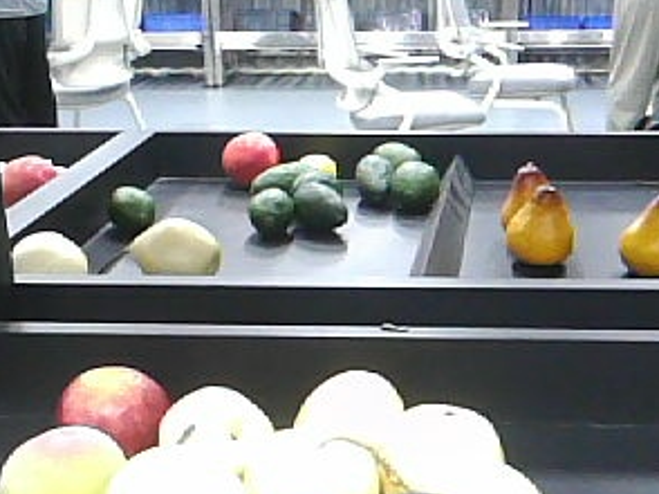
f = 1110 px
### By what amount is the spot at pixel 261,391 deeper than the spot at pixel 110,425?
~11.8 centimetres

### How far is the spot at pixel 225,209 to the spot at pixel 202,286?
~53.8 centimetres

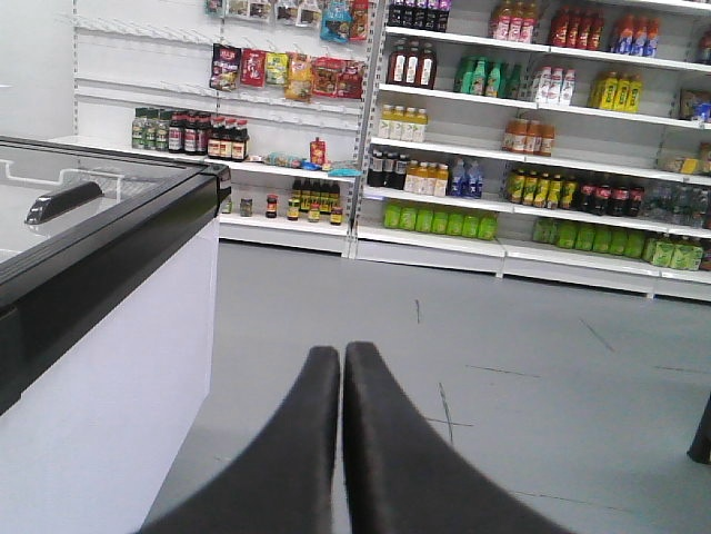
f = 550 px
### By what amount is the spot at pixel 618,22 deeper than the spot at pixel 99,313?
~247.1 centimetres

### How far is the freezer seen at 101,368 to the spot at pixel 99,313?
~9.1 centimetres

